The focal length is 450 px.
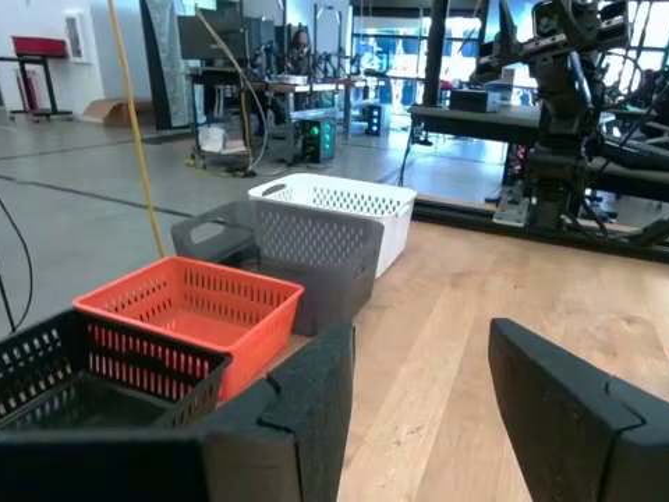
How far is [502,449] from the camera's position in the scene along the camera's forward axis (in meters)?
0.305

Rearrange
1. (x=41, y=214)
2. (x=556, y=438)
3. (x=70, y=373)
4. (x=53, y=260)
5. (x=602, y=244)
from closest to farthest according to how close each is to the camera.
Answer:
(x=556, y=438) < (x=70, y=373) < (x=602, y=244) < (x=53, y=260) < (x=41, y=214)

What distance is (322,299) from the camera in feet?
1.371

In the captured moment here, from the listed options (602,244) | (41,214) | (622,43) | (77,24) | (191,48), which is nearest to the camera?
(622,43)

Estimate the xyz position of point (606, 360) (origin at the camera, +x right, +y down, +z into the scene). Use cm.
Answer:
(25.9, 10.4, 40.4)

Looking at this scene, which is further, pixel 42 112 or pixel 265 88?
pixel 42 112

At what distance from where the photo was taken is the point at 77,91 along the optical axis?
6.273 metres

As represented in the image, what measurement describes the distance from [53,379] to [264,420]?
1.201ft

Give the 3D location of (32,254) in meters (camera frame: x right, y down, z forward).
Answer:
(-1.665, 0.021, 2.656)

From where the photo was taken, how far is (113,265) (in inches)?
100.13

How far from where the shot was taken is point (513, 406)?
0.087 meters

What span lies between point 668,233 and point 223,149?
4660 mm

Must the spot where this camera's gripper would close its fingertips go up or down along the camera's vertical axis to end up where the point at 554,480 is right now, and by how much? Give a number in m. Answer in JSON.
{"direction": "down", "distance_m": 0.018}

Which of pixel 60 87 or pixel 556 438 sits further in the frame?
pixel 60 87

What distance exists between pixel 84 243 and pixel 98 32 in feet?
14.562

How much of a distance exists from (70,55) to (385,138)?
4.218 m

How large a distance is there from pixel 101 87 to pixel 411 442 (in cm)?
704.5

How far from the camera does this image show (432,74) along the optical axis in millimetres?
1263

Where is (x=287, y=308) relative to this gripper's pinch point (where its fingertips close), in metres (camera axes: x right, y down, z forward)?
(-0.059, 0.028, 0.277)

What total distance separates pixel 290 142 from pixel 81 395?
482.9 cm

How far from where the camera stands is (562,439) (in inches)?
2.69

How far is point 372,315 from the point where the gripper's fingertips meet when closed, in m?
0.375

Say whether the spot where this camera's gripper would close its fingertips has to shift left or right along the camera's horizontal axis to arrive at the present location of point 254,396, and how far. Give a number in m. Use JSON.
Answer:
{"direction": "left", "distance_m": 0.032}

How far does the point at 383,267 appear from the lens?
22.17 inches

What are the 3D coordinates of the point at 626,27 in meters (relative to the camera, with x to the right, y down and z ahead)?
(0.321, -0.246, 0.466)

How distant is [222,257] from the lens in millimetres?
544

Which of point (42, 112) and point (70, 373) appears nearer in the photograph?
point (70, 373)
